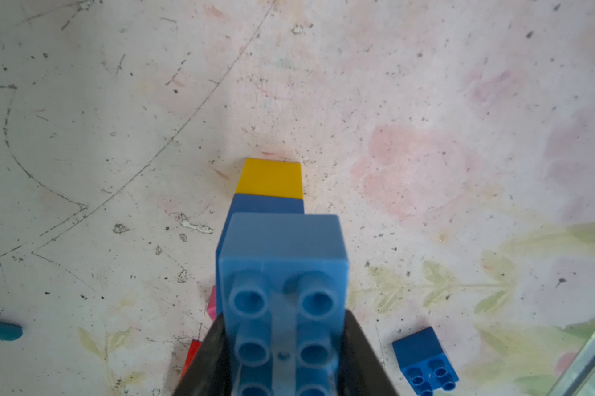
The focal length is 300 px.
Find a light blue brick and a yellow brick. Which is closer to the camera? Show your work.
Light blue brick: pixel (282, 253), depth ≈ 7.4 cm
Yellow brick: pixel (273, 179), depth ≈ 15.1 cm
Compare the depths: 7.4 < 15.1
Closer: light blue brick
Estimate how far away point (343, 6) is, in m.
0.142
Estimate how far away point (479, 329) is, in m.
0.217
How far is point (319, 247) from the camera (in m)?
0.077
